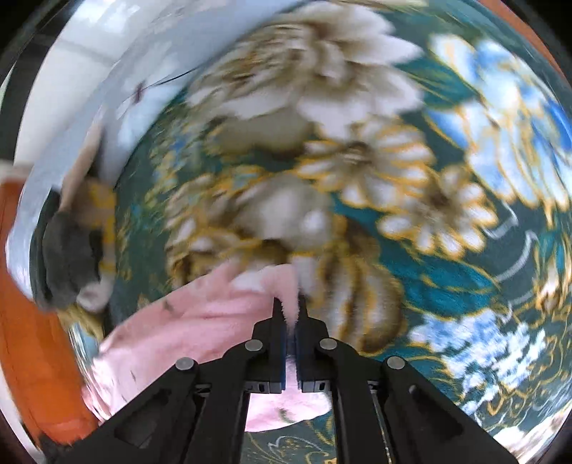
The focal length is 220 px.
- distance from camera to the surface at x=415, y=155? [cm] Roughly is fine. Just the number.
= 12
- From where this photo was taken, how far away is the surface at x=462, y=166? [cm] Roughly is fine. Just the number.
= 11
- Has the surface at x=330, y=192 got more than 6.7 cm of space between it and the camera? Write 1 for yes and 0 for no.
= 1
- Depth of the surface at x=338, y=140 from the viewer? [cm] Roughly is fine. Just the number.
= 15
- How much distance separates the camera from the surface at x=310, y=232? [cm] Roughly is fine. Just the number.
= 15
